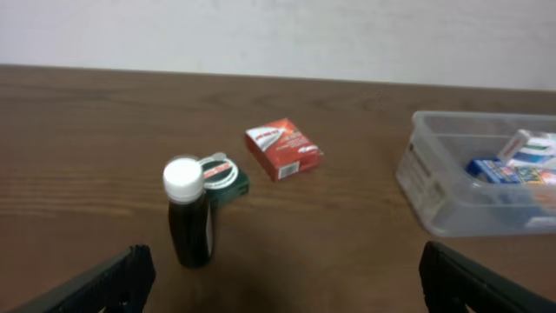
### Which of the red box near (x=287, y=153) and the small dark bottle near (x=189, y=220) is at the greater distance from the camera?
That's the red box.

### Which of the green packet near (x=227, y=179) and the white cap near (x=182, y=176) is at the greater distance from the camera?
That's the green packet.

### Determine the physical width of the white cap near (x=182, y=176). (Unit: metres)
Roughly 0.029 m.

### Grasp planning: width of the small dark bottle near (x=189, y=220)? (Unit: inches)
roughly 1.3 in

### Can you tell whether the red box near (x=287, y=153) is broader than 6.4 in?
no

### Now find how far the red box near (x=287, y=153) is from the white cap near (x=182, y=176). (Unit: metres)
About 0.177 m, straight-line.

